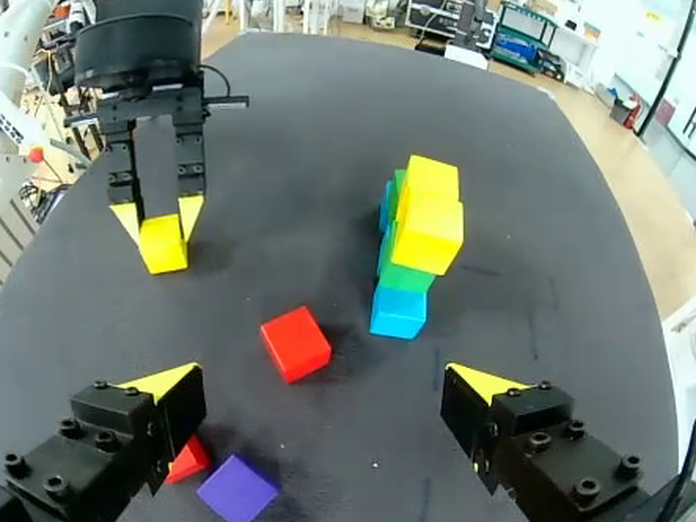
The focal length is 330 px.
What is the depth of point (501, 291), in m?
0.240
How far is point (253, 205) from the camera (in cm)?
27.6
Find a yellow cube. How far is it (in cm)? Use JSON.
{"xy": [431, 231], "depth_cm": 15.4}
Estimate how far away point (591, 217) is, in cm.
31.0
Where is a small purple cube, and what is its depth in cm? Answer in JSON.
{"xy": [236, 492], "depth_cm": 12.3}
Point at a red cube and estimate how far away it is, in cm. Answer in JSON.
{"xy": [299, 349], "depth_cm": 17.4}
